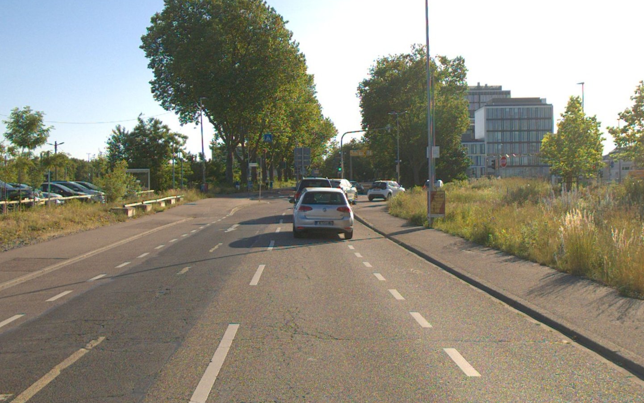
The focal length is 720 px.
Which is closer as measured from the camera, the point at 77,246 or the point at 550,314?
the point at 550,314

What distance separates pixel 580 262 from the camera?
485 inches

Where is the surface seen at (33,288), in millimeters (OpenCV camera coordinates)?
(-4940, 1430, 12441)

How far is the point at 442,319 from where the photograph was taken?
878 cm

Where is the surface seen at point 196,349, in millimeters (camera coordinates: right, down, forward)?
(-1200, 1347, 6946)

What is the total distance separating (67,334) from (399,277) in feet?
20.4

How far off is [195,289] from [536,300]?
16.6ft

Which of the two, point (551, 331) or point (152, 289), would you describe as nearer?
point (551, 331)

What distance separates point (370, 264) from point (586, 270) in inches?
174

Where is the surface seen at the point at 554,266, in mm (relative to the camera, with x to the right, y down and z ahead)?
(4372, 1165, 13565)

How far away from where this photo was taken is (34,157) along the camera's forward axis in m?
29.2

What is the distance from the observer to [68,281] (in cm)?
1315

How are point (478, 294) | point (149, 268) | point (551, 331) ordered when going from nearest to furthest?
point (551, 331) → point (478, 294) → point (149, 268)

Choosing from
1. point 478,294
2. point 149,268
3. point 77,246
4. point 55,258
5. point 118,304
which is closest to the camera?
point 118,304

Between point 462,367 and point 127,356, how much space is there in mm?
3086

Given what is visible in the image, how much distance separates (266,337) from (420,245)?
11644 millimetres

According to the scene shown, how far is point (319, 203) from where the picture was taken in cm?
2069

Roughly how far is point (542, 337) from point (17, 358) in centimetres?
536

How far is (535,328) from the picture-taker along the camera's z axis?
831 centimetres

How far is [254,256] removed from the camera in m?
16.2

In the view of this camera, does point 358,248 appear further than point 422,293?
Yes

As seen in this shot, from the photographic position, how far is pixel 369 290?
11023 mm

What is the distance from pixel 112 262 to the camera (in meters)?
16.6
